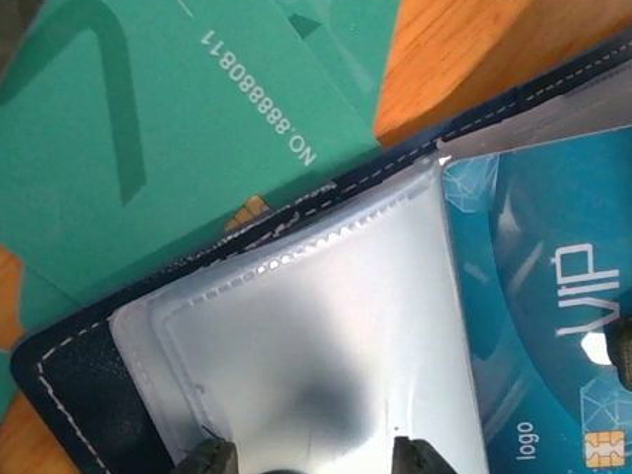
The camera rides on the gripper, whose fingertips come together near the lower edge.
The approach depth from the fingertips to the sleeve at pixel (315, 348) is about 0.013m.
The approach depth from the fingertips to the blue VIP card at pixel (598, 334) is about 0.025m.
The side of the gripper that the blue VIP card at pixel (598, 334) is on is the right.
